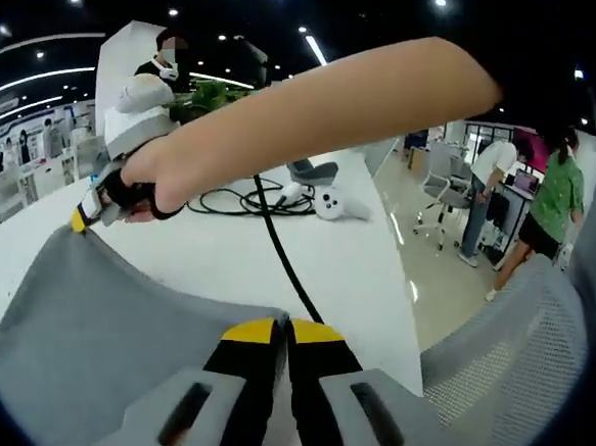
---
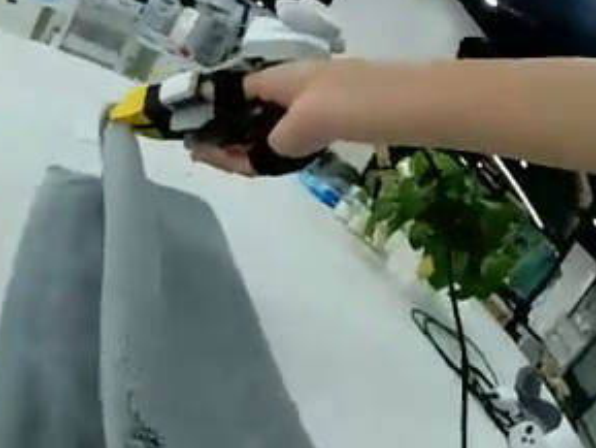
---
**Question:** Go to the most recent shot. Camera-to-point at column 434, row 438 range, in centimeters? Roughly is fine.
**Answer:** about 43 cm

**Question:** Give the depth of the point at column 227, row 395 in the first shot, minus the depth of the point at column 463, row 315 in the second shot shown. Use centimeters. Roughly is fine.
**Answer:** -113 cm

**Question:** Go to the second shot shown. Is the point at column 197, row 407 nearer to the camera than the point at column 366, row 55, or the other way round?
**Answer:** the point at column 197, row 407

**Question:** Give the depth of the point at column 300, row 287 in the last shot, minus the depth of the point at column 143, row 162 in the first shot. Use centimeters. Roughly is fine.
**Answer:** 39 cm

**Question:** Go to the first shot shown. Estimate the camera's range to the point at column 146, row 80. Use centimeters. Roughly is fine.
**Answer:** about 12 cm

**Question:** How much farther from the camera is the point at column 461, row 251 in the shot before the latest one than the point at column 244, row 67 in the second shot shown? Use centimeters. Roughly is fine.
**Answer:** 160 cm

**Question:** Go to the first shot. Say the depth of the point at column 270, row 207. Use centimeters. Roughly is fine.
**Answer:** about 46 cm

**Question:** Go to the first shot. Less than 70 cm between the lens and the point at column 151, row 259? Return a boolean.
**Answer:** true

